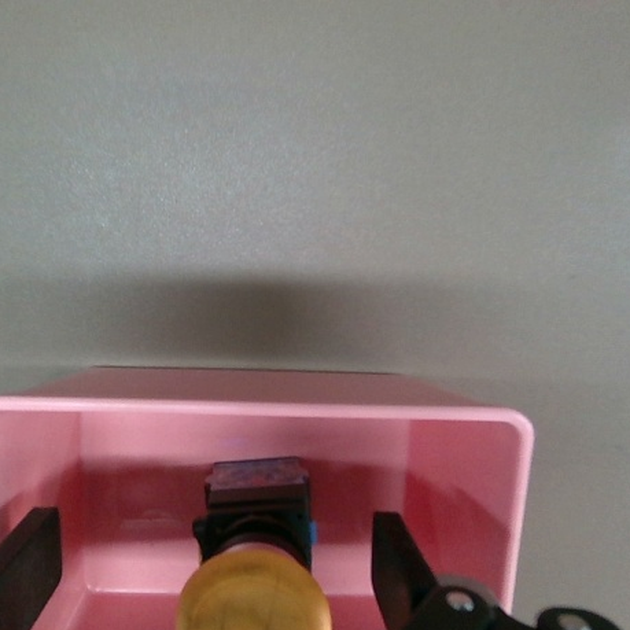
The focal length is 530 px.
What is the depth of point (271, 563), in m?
0.131
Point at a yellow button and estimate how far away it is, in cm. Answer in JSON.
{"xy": [250, 604], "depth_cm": 12.8}
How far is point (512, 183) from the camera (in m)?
0.199
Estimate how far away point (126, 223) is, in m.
0.195
